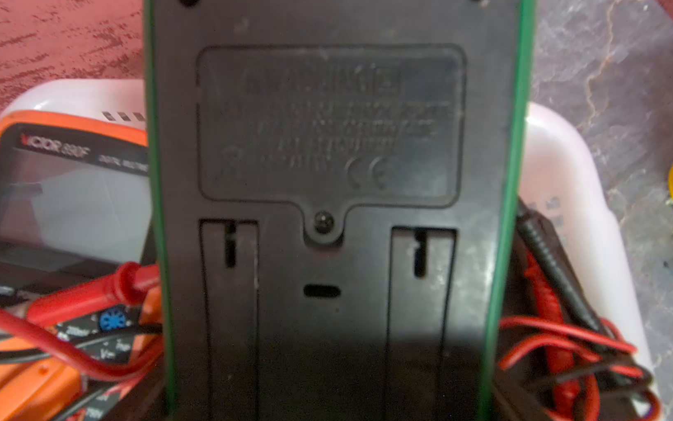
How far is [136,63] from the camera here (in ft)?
0.877

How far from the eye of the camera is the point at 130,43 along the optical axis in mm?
247

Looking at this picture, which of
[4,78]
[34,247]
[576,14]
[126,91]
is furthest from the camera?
[576,14]

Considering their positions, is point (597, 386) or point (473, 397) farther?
point (597, 386)

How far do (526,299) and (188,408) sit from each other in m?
0.132

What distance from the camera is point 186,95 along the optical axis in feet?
0.173

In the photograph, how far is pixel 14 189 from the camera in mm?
101

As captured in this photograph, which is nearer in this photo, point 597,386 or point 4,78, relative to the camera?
point 597,386

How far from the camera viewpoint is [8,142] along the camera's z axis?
0.340 feet

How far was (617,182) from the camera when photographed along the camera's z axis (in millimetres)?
275

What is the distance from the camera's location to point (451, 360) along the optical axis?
2.37 inches

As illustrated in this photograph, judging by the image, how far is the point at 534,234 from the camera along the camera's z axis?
118mm

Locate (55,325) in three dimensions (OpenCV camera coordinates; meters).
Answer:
(-0.097, 0.037, 0.092)

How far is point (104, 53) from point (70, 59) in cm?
2.9

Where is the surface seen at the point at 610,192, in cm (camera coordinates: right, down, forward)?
(25.4, -1.6, 27.2)

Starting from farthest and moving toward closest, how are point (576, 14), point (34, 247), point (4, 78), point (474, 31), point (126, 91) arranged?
1. point (576, 14)
2. point (4, 78)
3. point (126, 91)
4. point (34, 247)
5. point (474, 31)

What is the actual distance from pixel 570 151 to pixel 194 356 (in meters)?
0.200

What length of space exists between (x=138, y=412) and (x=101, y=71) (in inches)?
12.84

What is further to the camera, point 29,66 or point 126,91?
point 29,66

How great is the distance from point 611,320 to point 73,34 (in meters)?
0.415

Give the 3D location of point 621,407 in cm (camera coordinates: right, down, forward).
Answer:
(10.6, 6.9, 11.5)

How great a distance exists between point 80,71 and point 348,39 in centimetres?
33.7

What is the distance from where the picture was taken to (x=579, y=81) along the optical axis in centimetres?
29.6
